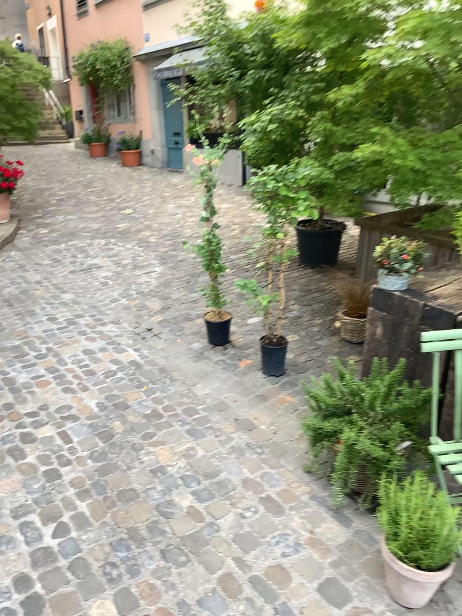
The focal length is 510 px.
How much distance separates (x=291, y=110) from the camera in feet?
12.5

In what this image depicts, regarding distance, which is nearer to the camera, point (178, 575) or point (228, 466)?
point (178, 575)

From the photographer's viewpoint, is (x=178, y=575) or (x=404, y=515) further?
(x=178, y=575)

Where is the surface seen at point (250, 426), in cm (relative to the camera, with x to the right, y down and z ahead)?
(11, 66, 269)

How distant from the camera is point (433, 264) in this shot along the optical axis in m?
3.05

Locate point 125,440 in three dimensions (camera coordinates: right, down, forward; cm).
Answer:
(-52, 68, 251)

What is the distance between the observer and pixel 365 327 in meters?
2.58

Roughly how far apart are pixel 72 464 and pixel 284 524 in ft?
3.24

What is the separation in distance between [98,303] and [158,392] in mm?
1616

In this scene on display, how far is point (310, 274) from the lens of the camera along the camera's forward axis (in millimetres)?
4988

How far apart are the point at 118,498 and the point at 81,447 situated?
0.41m

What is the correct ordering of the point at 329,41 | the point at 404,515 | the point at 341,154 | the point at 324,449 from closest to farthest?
the point at 404,515, the point at 324,449, the point at 329,41, the point at 341,154

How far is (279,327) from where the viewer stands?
3891mm

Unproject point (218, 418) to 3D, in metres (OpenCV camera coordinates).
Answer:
(-0.06, 0.63, 2.74)

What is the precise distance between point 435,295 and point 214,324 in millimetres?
1502

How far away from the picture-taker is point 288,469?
7.71 ft

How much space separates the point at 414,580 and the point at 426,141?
2.07 m

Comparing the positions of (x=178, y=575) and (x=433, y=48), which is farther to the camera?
(x=433, y=48)

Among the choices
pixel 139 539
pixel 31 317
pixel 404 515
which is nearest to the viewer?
pixel 404 515

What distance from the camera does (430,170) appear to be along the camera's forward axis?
2.60 m

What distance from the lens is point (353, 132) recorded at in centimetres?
358

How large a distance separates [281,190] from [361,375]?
111 cm

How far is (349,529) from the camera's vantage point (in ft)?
6.57
